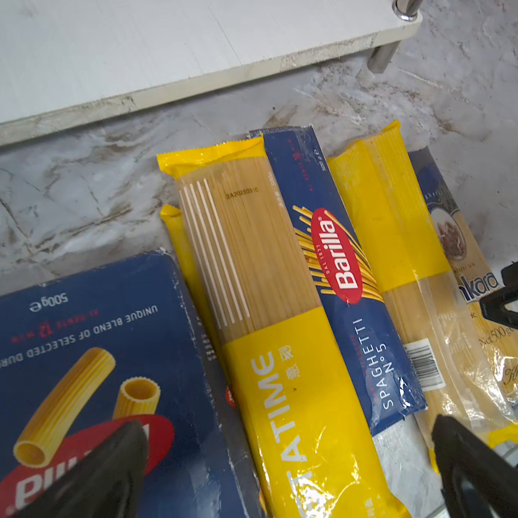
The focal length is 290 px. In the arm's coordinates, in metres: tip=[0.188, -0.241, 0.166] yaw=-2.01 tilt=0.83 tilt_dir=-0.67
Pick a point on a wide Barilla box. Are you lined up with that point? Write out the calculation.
Wide Barilla box: pixel (378, 364)
Going straight down, the gripper lands at: (252, 404)
Error right in the image: about 0.100 m
Error up in the image: about 0.025 m
Image right, in the arm's axes = (cos(yaw), sin(yaw)) = (cos(-2.01), sin(-2.01)) = (-0.425, -0.905)
Image up, in the arm's axes = (-sin(yaw), cos(yaw)) = (0.905, -0.425)
Move = error right * image right + error up * image up = 0.100 * (-0.425, -0.905) + 0.025 * (0.905, -0.425) = (-0.020, -0.101) m
Target = tip + move = (0.188, -0.241) + (-0.020, -0.101) = (0.168, -0.342) m
Distance to move = sqrt((-0.020)^2 + (-0.101)^2) = 0.103 m
Lined up (within 0.02 m)? 0.103 >= 0.02, so no
